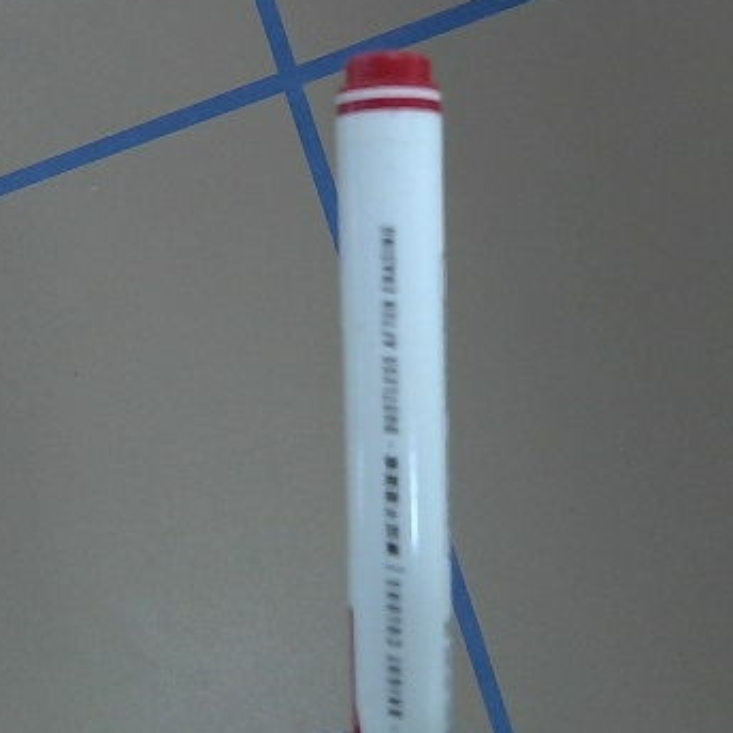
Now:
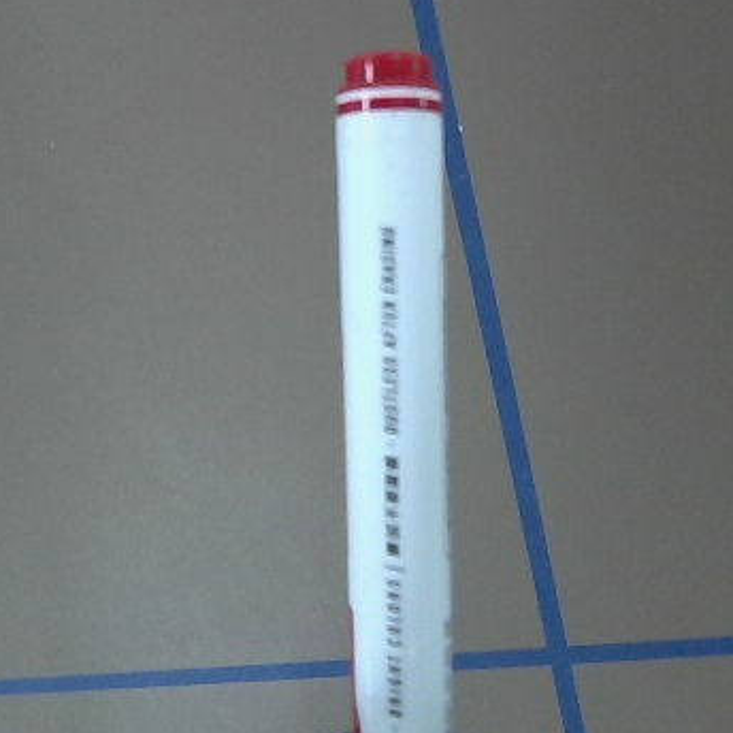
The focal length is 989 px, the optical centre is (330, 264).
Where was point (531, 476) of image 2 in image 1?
[482, 626]
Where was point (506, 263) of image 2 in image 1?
hidden
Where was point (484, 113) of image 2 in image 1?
hidden
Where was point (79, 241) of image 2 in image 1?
[57, 438]
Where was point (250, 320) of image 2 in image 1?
[214, 499]
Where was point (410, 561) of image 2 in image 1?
moved
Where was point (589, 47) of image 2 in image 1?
[482, 236]
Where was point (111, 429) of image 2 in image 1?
[98, 609]
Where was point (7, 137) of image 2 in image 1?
out of view
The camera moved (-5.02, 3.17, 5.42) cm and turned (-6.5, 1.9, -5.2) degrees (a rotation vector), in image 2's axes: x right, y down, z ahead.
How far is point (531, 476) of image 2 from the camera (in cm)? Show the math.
Match in image 1: (482, 626)
Lens distortion: small
Corrected for the turn = (482, 626) rotated by (6.5, -1.9, 5.2) degrees = (417, 513)
Shift in x = 417 − 531 = -114 px
Pixels from centre = 417 − 330 = 87 px
Depth = (focal length × move right − pixels from centre × move ahead) ÷ shift = (989 × (-5.02) − 87 × 5.42) ÷ (-114) = (-4964.78 − 471.54) ÷ (-114) = -5436.32 ÷ (-114) = 47.7 cm
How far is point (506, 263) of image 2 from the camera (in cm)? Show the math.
Match in image 1: hidden, so can't triangulate
Estimated depth ≈ 45.9 cm
